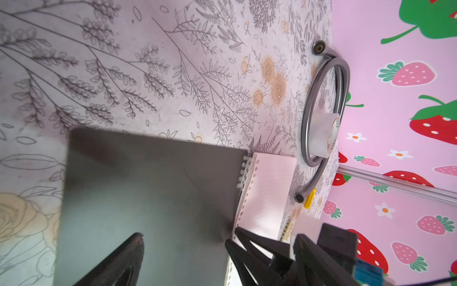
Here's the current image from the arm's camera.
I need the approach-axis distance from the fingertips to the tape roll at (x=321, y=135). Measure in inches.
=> 10.4 inches more.
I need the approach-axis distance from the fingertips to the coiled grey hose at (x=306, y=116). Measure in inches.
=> 10.3 inches more.
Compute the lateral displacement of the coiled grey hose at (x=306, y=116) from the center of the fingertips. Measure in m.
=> My estimate is 0.174 meters right.
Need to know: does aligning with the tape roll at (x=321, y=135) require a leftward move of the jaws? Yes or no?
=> no
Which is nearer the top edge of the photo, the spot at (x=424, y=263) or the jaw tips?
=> The jaw tips are closer to the top edge than the spot at (x=424, y=263).
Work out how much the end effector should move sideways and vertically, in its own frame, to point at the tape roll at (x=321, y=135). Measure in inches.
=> Move 8.6 inches right and 1.8 inches down.
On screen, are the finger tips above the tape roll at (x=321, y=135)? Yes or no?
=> No.
